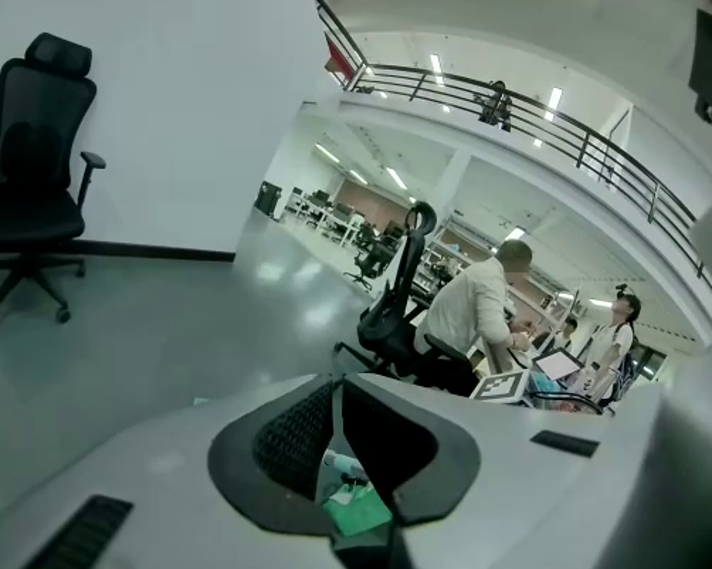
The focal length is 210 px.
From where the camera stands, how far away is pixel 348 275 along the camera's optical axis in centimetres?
440.3

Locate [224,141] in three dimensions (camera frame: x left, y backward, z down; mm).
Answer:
(937, -1189, -1045)

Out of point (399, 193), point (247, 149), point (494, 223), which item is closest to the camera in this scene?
point (247, 149)

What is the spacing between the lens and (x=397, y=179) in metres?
5.12

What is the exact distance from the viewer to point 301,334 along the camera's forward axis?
5.263 feet

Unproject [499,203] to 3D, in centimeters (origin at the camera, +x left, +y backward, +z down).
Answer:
(-274.5, -354.0, -147.1)

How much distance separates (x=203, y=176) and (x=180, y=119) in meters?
0.44

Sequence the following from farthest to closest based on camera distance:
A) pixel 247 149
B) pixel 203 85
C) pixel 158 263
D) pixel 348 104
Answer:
pixel 348 104
pixel 247 149
pixel 158 263
pixel 203 85

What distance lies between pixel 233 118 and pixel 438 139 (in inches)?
107.52

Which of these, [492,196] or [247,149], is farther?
[492,196]

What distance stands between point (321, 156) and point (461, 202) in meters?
3.85

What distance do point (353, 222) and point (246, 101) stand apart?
4.42 m

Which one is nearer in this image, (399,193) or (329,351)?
(329,351)

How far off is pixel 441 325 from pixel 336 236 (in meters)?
4.86

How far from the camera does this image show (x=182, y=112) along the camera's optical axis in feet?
2.76

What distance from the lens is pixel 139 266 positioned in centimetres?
106.0

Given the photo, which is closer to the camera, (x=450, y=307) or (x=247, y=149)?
(x=450, y=307)

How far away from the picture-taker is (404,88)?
2.87m

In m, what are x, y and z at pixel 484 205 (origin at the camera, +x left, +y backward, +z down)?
(-2.686, -3.981, -1.596)

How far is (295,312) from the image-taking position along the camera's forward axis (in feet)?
6.01

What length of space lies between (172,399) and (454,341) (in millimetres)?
1347

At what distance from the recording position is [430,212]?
1.03 m

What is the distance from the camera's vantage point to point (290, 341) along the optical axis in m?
1.45
